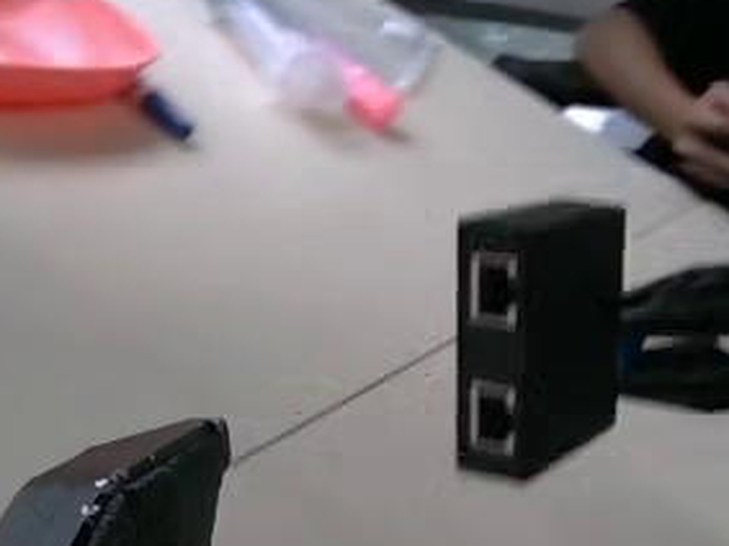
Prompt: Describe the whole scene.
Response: A pale tabletop with a thin dark seam line fills most of the view, and a black device with two ports is held over it on the right. Farther back are a reddish-orange container, a dark blue object and some clear and pink items, all blurry. A person's arms and hands are visible at the upper right.

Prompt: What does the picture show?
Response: A gripper holds a black box-shaped device with two square ports above a pale table, with a few blurry items and a person's arms in the background.

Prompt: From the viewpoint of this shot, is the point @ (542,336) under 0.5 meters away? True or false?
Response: true

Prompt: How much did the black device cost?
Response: Can't tell from the photo.

